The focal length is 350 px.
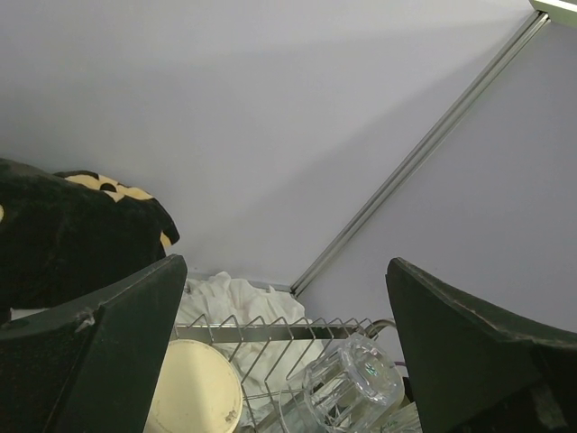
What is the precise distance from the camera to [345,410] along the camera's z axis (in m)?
0.29

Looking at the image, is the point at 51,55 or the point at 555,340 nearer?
the point at 555,340

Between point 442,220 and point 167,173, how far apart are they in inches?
25.02

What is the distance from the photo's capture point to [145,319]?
11.2cm

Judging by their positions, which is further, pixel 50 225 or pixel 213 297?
pixel 213 297

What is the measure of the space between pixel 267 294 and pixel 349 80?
0.59 metres

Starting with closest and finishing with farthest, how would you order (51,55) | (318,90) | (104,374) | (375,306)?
(104,374) < (51,55) < (318,90) < (375,306)

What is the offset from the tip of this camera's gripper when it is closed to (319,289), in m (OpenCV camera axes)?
(0.094, 0.191, 0.944)

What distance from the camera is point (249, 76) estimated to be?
627 mm

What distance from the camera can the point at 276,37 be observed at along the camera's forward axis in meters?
0.60

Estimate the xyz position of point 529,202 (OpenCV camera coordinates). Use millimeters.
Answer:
(489, -39, 709)

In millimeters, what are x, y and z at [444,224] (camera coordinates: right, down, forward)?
(370, 6, 836)

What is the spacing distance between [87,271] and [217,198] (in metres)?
0.38

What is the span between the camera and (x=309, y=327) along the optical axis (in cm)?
41.0

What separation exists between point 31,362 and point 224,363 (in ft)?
0.55

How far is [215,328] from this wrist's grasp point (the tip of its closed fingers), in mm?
199

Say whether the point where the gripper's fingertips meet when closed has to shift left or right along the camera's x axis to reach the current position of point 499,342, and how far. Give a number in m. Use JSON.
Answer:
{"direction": "right", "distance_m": 0.046}

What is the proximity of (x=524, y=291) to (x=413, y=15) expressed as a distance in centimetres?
57.9

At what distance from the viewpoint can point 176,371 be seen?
0.656 ft

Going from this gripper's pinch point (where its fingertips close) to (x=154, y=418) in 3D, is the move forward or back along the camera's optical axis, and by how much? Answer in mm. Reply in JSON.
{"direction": "forward", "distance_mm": 30}

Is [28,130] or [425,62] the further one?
[425,62]

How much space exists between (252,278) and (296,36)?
663 mm

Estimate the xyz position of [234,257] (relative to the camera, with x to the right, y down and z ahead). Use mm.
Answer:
(-150, 96, 944)

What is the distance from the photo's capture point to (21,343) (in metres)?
0.06

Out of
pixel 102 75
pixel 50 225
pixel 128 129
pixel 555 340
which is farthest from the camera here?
pixel 128 129

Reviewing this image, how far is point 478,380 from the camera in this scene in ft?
0.25

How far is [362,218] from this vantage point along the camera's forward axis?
100.7 centimetres
